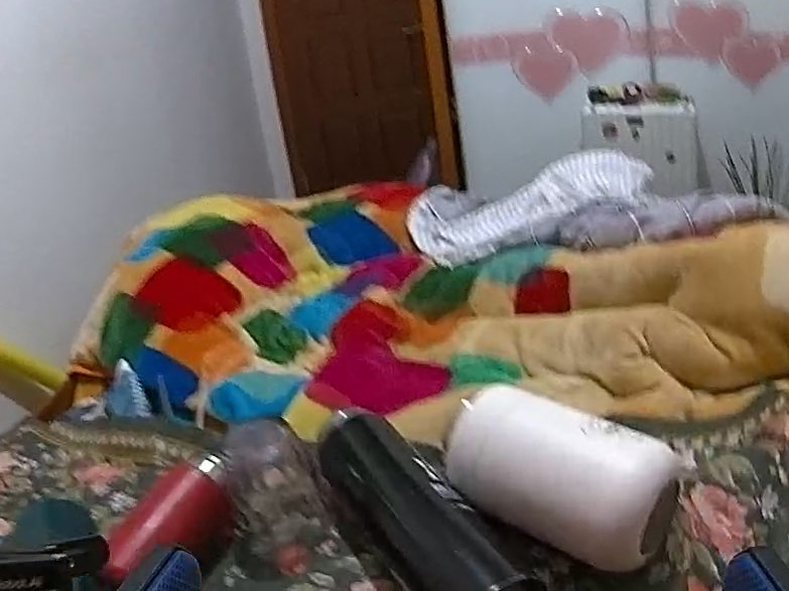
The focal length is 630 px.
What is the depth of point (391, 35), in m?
2.53
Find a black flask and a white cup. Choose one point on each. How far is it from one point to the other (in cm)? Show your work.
Black flask: at (436, 520), depth ≈ 35.0 cm
White cup: at (567, 479), depth ≈ 34.5 cm
Offset in the image plane ≈ 7.8 cm
Depth offset = 35.0 - 34.5 = 0.5 cm
Distance = √(offset in the image plane² + depth offset²) = √(7.8² + 0.5²) = 7.8 cm
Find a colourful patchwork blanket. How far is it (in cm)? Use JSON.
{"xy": [477, 308], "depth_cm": 87.3}
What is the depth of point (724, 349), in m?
0.66
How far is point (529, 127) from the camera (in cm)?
209.6
